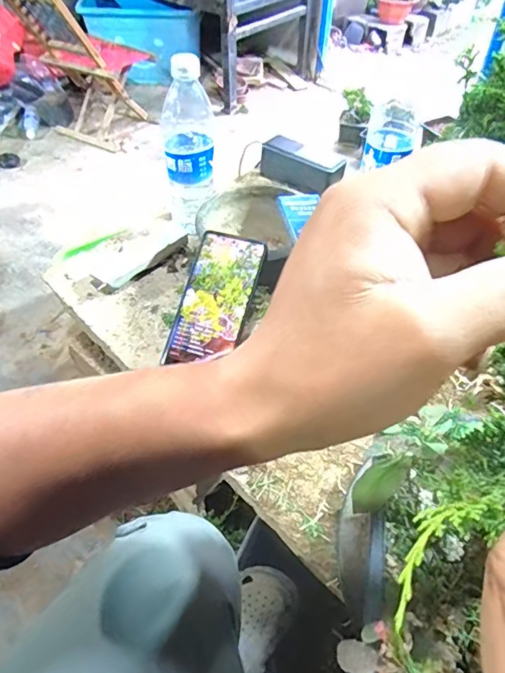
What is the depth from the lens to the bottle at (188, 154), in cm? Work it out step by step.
Edges: (188, 52), (188, 234)
Actual size across the line of sight ≈ 23.2 cm
Apparent size = 234 - 52 = 182 px
Focal length ≈ 490 px
Depth = focal length · actual size / apparent size = 490 · 23.2 / 182 = 62.5 cm
